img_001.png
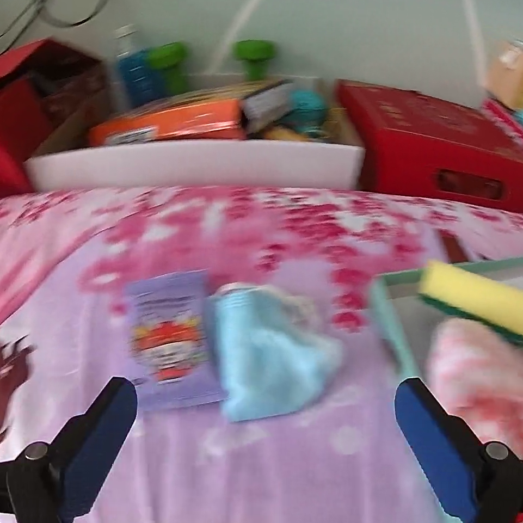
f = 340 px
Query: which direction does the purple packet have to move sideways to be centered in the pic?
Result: right
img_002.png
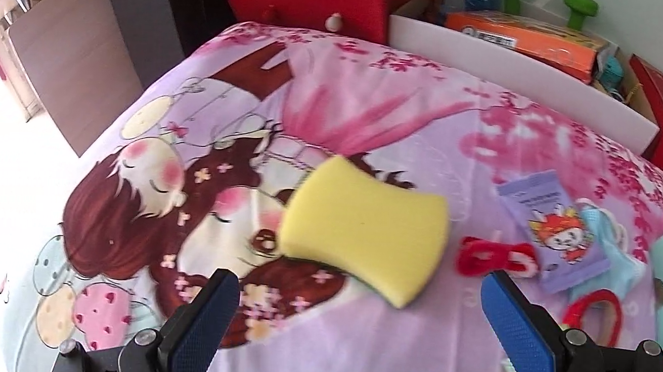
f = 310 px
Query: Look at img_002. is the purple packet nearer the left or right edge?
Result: right
